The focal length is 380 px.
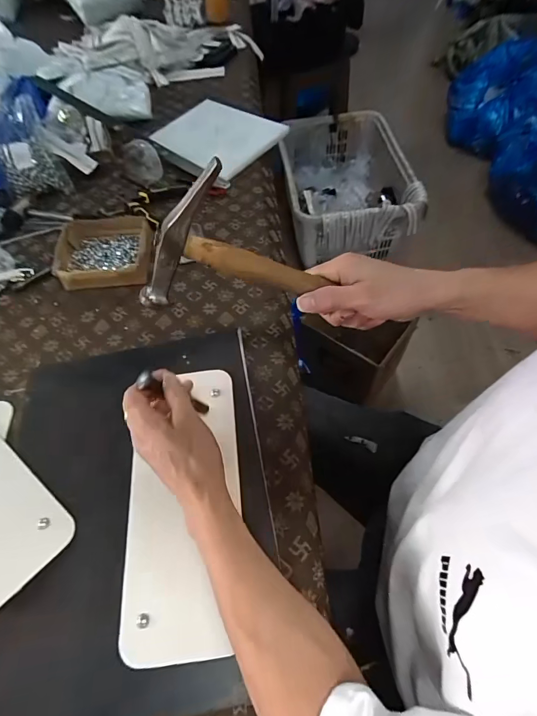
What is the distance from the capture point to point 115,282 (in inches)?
23.57

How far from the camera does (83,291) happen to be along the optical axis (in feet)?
2.00

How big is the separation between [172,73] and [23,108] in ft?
1.50

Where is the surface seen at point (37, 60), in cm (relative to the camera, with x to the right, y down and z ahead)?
(-46.2, -59.4, 76.7)

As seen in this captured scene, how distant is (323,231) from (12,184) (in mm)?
915

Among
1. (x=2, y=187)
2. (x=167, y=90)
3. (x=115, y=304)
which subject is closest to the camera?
(x=115, y=304)

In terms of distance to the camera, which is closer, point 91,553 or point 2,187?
point 91,553

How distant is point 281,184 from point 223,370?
3.168 ft

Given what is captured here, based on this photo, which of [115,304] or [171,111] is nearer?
[115,304]

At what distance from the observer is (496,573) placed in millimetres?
204

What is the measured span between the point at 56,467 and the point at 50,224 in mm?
461

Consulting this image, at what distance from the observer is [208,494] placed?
33.8cm

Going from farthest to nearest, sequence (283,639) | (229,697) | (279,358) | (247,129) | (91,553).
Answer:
(247,129), (279,358), (91,553), (229,697), (283,639)

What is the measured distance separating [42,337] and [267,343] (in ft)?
1.09

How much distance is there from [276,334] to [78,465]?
30.1 centimetres

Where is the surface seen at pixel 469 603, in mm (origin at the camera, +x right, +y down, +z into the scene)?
(110, 133, 209)

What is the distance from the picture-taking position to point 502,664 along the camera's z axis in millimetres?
179

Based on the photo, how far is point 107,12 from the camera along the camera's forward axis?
1194 mm

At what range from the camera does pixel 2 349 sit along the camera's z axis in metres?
0.56

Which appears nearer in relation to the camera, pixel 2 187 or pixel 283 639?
pixel 283 639

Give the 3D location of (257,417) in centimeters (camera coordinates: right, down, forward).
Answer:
(-1.4, 7.4, 47.7)

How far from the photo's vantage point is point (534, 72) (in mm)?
1778

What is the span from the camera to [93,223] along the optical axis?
25.64 inches
